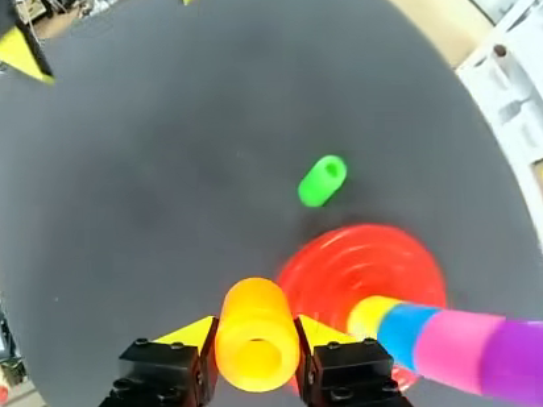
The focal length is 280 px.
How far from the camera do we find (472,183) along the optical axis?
0.28m

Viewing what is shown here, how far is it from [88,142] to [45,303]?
6.78 inches

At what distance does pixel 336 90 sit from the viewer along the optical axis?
28.3 cm

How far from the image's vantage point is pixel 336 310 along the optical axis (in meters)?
0.20

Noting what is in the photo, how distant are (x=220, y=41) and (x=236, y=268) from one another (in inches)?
10.09

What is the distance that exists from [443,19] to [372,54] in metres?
2.12

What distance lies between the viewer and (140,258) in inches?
8.65

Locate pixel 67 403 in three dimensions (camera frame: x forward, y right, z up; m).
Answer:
(0.170, -0.209, -0.202)

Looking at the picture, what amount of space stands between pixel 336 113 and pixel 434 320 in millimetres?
220

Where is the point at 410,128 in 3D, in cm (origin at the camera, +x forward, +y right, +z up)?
(28.2, 15.8, 8.7)

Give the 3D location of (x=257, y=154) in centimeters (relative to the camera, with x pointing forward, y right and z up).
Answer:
(25.4, -1.3, 4.5)

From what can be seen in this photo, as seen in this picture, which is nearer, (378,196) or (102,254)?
(102,254)

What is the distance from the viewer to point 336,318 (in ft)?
0.66

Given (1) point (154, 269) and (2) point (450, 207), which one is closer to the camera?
(1) point (154, 269)

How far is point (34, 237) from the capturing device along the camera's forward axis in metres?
0.21

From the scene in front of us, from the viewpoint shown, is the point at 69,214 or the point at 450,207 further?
the point at 450,207

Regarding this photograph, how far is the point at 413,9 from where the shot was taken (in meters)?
1.49

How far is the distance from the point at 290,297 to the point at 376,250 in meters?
0.08

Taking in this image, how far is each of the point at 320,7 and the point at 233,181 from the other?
11.58 inches

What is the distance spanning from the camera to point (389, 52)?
1.026 feet

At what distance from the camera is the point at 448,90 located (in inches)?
12.20

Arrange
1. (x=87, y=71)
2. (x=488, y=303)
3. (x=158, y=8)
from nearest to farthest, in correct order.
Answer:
(x=488, y=303) → (x=87, y=71) → (x=158, y=8)

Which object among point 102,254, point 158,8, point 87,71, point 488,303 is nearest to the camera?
point 102,254
